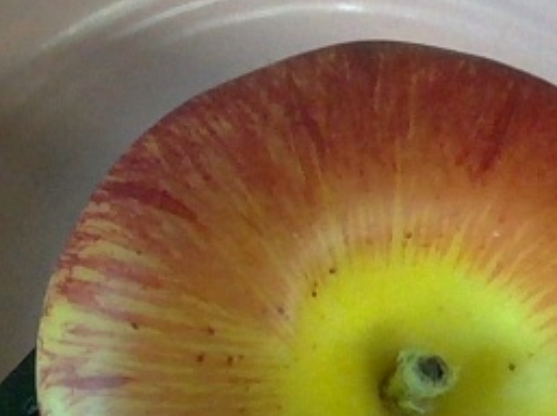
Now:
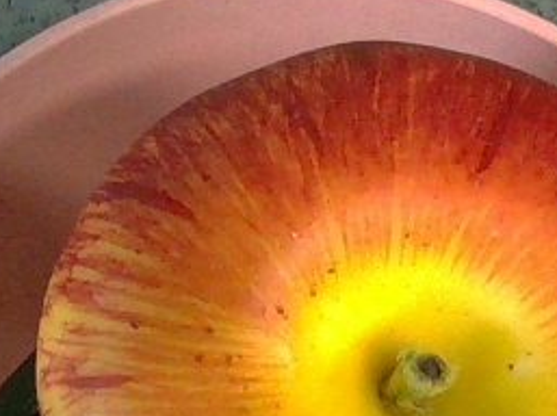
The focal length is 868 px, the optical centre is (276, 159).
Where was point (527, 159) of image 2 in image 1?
moved
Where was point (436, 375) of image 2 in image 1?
moved
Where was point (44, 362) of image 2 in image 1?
on the gripper
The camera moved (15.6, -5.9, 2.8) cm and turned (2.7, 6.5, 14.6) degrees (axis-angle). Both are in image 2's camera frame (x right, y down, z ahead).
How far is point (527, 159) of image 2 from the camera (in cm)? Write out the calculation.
Match in image 1: it moved, so can't triangulate
Depth by eye ≈ 7.7 cm
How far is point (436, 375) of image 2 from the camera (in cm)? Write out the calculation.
Match in image 1: it moved, so can't triangulate
Depth by eye ≈ 7.3 cm
